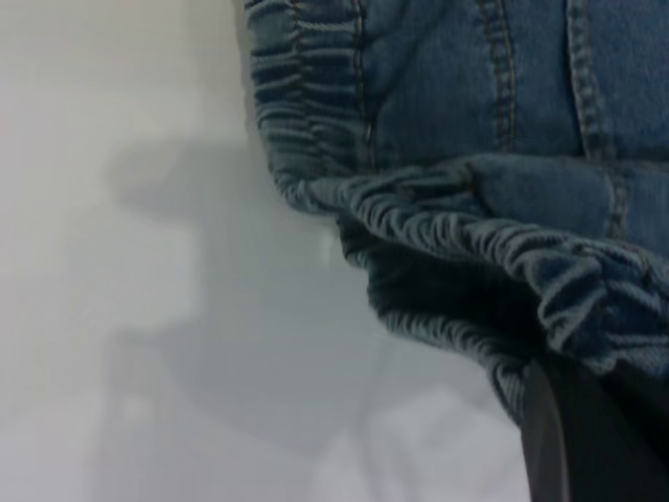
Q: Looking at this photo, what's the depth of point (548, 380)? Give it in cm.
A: about 11.4 cm
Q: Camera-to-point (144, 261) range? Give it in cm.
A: about 24.2 cm
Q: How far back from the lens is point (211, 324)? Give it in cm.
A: about 24.8 cm
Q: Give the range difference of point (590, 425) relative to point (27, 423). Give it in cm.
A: about -13.9 cm
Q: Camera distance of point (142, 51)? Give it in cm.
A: about 23.8 cm
